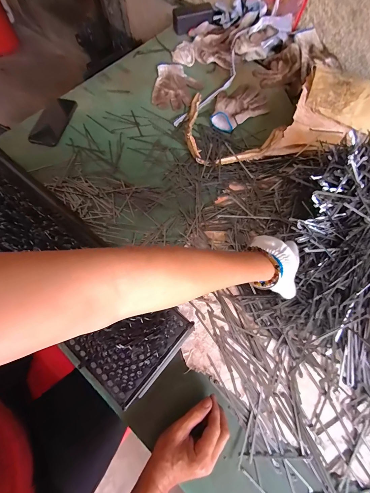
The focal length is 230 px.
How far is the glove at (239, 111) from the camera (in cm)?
62.6
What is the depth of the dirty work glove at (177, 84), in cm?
66.6
